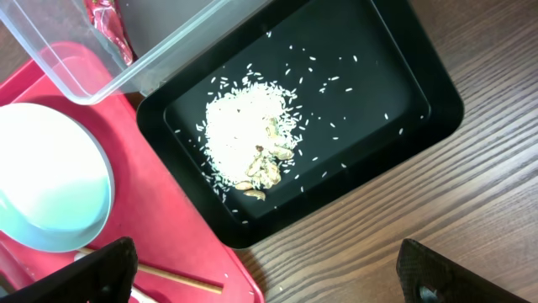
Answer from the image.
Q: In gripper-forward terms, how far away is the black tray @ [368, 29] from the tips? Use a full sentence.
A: Along where the gripper points, the separation between its tips and the black tray @ [368, 29] is 22.1cm.
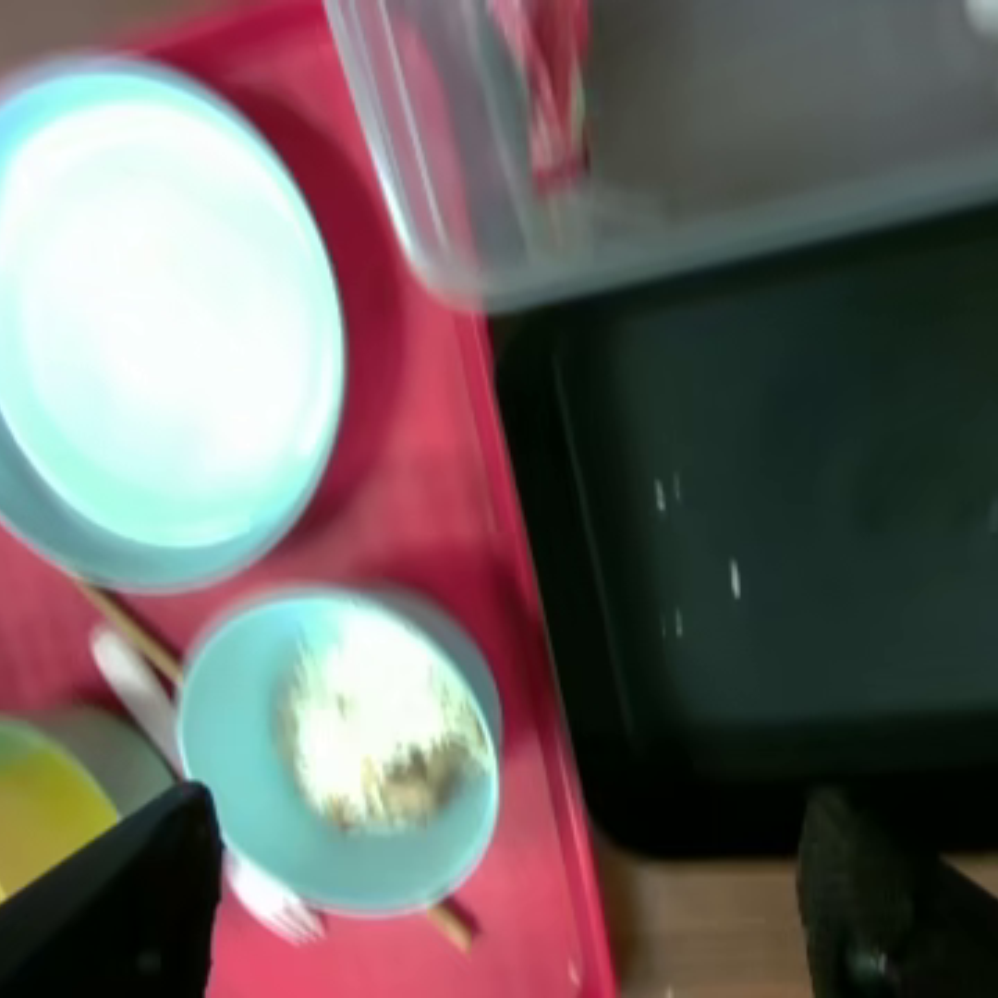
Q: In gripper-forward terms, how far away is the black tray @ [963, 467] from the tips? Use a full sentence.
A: Along where the gripper points, the separation between its tips and the black tray @ [963, 467] is 18.0cm.
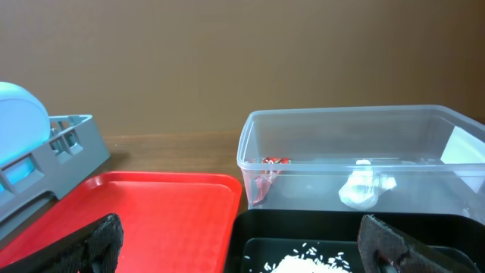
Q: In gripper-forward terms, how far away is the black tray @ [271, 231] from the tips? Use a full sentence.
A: Along where the gripper points, the separation between its tips and the black tray @ [271, 231] is 16.3cm.
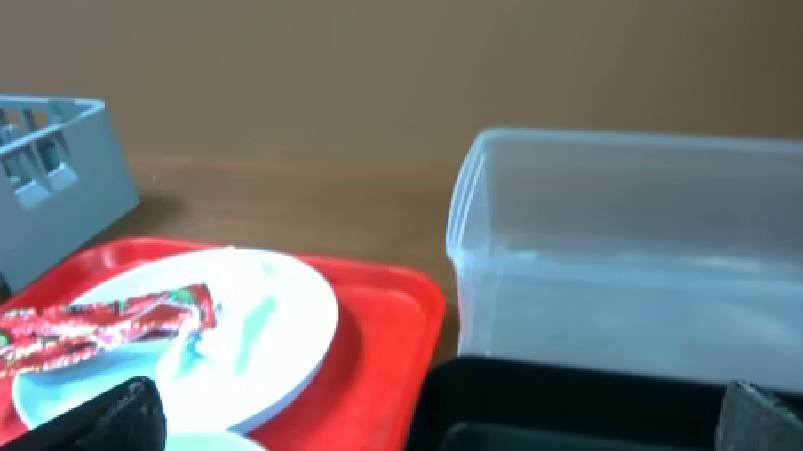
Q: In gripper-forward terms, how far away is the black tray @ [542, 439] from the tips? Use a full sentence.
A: Along where the gripper points, the separation between its tips and the black tray @ [542, 439] is 15.3cm.
